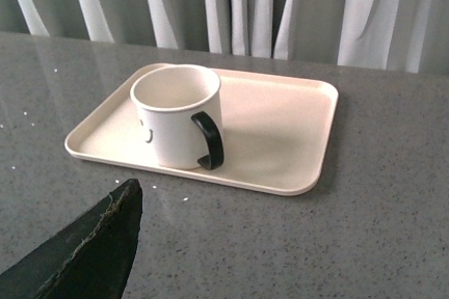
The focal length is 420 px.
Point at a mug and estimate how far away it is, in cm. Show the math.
Pixel: (177, 98)
Edges: (174, 66), (179, 167)
Apparent span = sqrt((179 - 174)**2 + (167 - 66)**2) = 101 px
True span ~ 11.7 cm
Distance = focal length * true span / apparent span = 420 * 11.7 / 101 = 48.7 cm
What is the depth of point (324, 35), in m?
0.669
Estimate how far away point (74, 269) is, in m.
0.071
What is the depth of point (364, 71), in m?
0.655
